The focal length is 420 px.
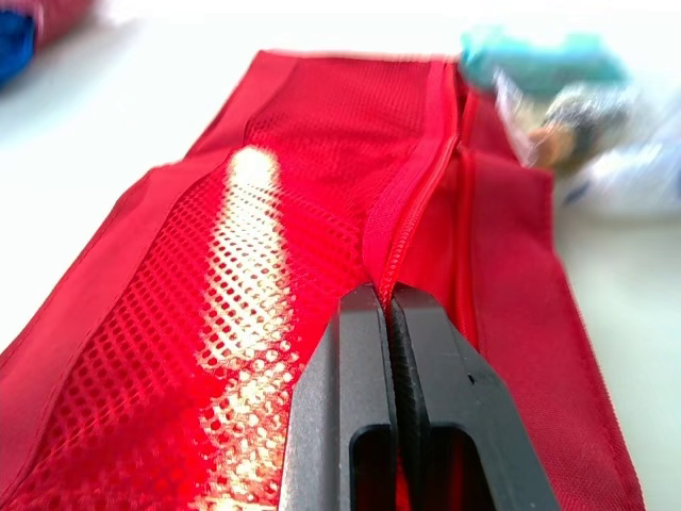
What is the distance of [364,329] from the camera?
73 mm

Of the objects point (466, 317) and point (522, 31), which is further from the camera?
point (522, 31)

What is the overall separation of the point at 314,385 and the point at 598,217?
165mm

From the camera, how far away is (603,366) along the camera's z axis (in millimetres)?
128

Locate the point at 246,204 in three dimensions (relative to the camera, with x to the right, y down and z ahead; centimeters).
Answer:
(-3.8, -2.0, 16.5)

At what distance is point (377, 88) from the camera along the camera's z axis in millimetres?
226

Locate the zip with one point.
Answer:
(420, 187)

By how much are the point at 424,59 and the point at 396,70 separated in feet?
0.06

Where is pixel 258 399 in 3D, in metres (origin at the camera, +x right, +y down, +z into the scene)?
(-0.021, 0.036, 0.104)

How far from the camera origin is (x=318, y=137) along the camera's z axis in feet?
0.65

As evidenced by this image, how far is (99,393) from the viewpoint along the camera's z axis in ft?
0.39

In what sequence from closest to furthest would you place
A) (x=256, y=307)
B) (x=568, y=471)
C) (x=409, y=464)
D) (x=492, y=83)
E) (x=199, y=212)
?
(x=409, y=464), (x=568, y=471), (x=256, y=307), (x=199, y=212), (x=492, y=83)

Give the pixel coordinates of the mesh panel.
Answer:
(266, 234)

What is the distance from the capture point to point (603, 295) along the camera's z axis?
14.9cm

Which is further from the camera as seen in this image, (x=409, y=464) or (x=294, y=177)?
(x=294, y=177)

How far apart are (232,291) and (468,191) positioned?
0.299ft

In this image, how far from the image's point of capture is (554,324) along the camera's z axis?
5.35 inches

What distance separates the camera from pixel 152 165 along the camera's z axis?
0.704ft

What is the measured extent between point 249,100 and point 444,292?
17.1cm
